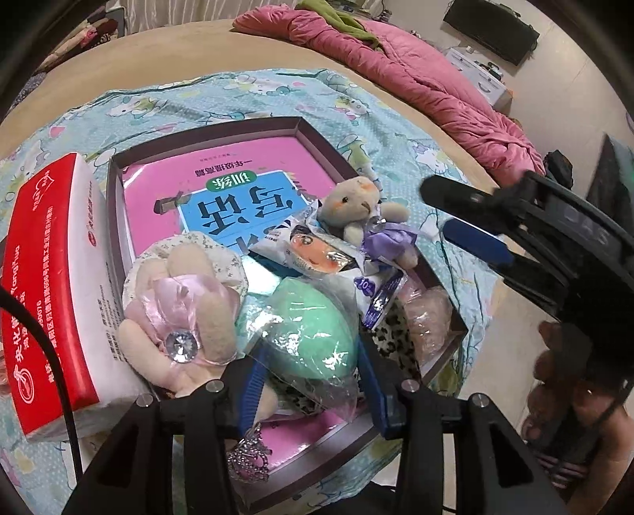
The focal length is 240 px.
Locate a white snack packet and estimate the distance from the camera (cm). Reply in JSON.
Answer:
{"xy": [329, 258], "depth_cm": 16.5}

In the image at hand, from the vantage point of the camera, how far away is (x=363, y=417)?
0.15 meters

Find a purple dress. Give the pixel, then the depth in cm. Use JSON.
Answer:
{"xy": [390, 241], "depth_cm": 19.2}

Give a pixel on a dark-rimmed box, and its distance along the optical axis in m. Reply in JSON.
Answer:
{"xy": [305, 131], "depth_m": 0.259}

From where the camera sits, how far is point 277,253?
175 mm

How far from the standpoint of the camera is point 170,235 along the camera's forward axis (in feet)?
0.56

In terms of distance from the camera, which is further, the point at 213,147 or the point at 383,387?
the point at 213,147

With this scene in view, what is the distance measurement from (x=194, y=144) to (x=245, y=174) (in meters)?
0.07

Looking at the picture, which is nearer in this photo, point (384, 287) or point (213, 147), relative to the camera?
point (384, 287)

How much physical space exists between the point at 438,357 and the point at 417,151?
1.121 ft

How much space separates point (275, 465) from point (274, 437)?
0.02 m

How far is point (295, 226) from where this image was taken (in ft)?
0.59

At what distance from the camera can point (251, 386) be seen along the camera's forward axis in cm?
8.1

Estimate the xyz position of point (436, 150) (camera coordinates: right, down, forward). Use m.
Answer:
(0.233, -0.244, 0.380)

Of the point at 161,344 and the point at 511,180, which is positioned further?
the point at 511,180

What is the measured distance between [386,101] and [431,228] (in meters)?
0.42

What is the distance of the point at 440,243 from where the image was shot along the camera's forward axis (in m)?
0.27

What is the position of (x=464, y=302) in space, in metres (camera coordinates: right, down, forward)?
(0.169, 0.029, 0.237)

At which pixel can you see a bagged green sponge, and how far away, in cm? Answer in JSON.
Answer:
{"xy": [313, 321], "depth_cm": 11.1}

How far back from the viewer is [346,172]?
241mm

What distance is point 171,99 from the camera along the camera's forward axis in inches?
10.32

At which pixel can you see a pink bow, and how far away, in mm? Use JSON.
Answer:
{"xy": [186, 313], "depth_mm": 100}
